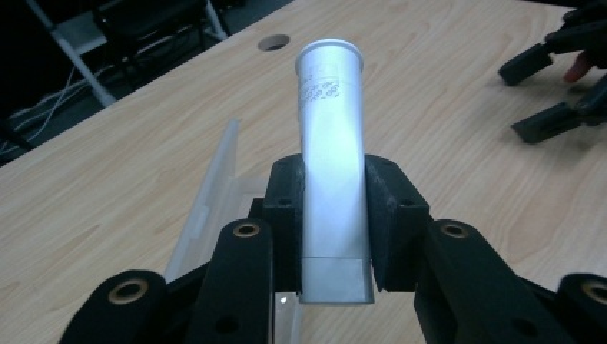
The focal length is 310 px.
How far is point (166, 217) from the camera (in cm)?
27.7
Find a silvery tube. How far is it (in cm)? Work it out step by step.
Position in the image: (329, 135)
Opposite edges: (305, 172), (364, 170)
Size in pixels = √((364 - 305)² + (172 - 170)²) = 59 px
True size ≈ 1.9 cm
Distance from the camera = focal length × true size / size in pixels = 310 × 1.9 / 59 = 10.0 cm
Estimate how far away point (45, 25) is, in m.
1.382
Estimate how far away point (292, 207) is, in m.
0.077
